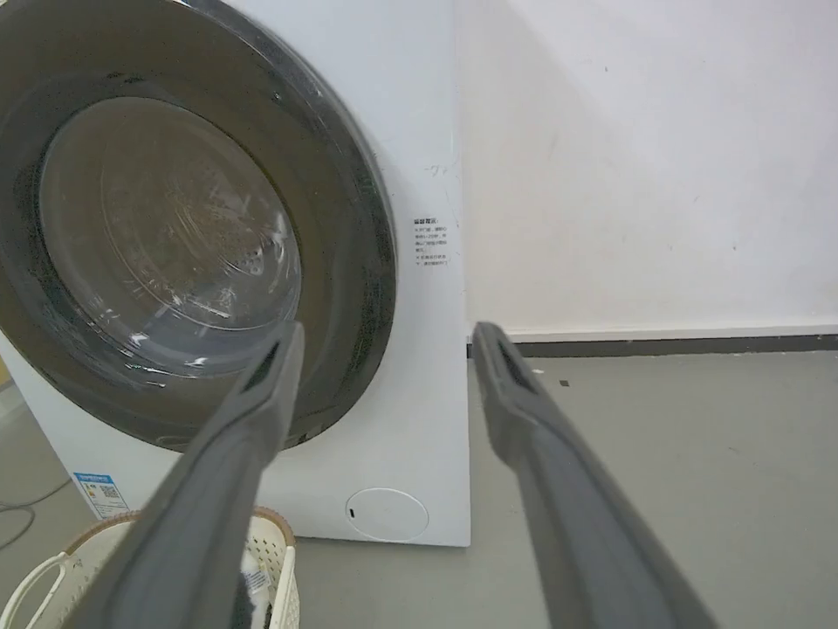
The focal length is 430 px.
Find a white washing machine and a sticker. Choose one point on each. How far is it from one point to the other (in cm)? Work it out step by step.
White washing machine: at (182, 158), depth ≈ 42.4 cm
Sticker: at (429, 232), depth ≈ 39.1 cm
Difference in the image plane ≈ 25.6 cm
Depth difference = 42.4 - 39.1 = 3.3 cm
Distance = sqrt(difference in the image plane^2 + depth difference^2) = sqrt(25.6^2 + 3.3^2) = 25.8 cm
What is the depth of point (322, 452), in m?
0.543
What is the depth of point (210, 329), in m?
0.528
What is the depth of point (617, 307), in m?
0.930
